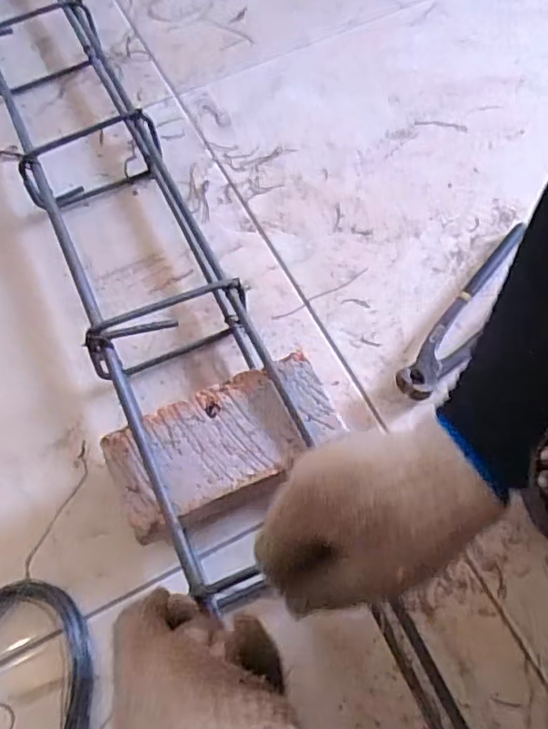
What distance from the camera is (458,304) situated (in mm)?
564

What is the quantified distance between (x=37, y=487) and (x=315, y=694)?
278mm

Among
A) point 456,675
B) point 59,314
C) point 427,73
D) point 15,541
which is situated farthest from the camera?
point 427,73

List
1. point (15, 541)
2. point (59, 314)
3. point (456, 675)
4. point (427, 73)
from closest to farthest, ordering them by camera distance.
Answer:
point (456, 675)
point (15, 541)
point (59, 314)
point (427, 73)

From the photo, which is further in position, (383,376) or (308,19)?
(308,19)

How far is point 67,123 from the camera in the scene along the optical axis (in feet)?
2.297

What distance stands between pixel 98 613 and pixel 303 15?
29.44 inches

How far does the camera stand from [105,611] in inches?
18.67

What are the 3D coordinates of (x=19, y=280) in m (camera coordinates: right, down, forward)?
(-0.265, -0.089, 0.612)

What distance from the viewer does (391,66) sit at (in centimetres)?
72.1

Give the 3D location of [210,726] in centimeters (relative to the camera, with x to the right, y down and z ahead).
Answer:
(-2.7, 15.1, 25.7)

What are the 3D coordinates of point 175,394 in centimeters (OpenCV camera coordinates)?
(-9.1, 2.6, 55.1)

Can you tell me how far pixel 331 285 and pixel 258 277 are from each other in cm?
7.4

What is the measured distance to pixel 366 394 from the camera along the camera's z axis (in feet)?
1.775

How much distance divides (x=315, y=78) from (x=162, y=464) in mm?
522

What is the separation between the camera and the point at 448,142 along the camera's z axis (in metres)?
0.674

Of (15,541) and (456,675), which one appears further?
(15,541)

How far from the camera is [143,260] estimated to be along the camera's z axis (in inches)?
24.00

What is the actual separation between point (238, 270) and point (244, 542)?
0.268 metres

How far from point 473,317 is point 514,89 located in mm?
341

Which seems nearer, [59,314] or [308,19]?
[59,314]

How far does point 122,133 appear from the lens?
2.217 feet

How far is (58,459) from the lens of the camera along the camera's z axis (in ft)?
1.717
